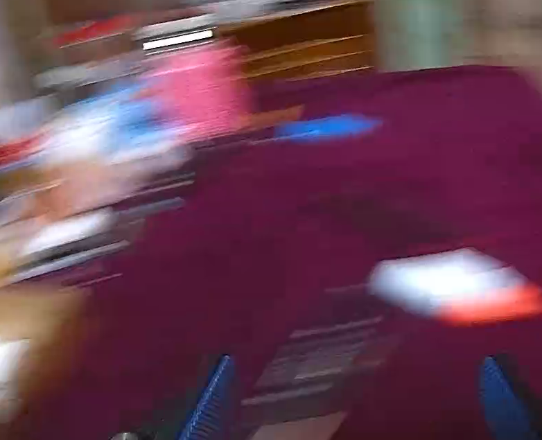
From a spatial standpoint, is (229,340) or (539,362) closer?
(539,362)

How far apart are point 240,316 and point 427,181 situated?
215 millimetres

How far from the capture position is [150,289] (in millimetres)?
371

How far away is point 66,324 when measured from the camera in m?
0.361

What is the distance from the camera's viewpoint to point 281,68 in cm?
126.8

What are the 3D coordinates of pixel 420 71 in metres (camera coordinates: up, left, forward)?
(0.253, -0.240, 0.651)

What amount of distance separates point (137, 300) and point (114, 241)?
0.401ft

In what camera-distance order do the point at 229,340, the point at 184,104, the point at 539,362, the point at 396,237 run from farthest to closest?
the point at 184,104 → the point at 396,237 → the point at 229,340 → the point at 539,362

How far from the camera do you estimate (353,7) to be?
1131mm

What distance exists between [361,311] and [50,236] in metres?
0.403

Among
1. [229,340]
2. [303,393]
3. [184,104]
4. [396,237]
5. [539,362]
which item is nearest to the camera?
[539,362]

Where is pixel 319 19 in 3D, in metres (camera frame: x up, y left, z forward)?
(0.598, -0.123, 1.167)

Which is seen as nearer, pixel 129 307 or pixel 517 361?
pixel 517 361

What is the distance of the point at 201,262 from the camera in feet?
1.251

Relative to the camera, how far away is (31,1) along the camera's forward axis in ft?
4.501

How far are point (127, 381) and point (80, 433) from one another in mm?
55

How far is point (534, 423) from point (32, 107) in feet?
2.242

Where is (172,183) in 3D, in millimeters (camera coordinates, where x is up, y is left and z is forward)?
(48, 129, 544)

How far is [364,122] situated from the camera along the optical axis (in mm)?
528

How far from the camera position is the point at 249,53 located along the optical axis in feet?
4.129

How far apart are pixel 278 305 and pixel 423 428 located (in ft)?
0.468

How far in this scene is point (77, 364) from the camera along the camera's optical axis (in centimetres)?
31.5

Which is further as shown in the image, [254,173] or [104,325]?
[254,173]
